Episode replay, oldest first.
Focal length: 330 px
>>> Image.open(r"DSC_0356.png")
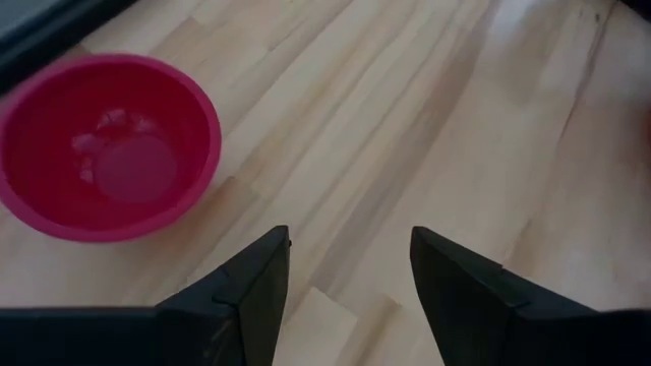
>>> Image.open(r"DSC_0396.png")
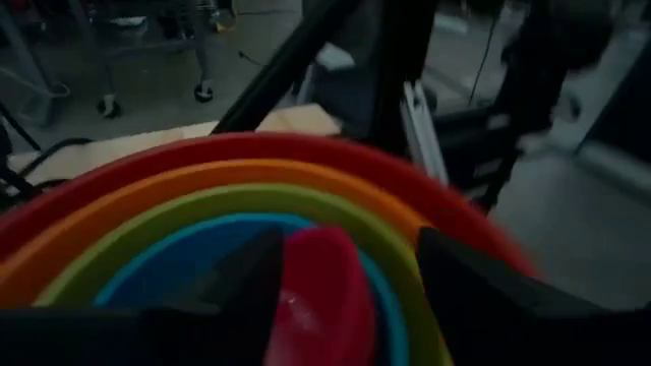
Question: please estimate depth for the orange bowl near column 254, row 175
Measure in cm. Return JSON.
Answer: {"estimate_cm": 23.8}

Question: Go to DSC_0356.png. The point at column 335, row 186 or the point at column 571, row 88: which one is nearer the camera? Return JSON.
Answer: {"estimate": "point at column 335, row 186"}

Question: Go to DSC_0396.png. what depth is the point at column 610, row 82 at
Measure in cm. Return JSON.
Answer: {"estimate_cm": 138.5}

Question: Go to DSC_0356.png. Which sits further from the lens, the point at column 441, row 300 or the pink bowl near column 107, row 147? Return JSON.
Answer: {"estimate": "pink bowl near column 107, row 147"}

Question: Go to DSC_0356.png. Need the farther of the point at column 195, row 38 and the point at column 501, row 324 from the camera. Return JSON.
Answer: {"estimate": "point at column 195, row 38"}

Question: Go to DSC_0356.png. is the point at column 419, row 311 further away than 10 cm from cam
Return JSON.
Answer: {"estimate": true}

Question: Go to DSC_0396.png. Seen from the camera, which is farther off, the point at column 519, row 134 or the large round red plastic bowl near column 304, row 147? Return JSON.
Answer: {"estimate": "point at column 519, row 134"}

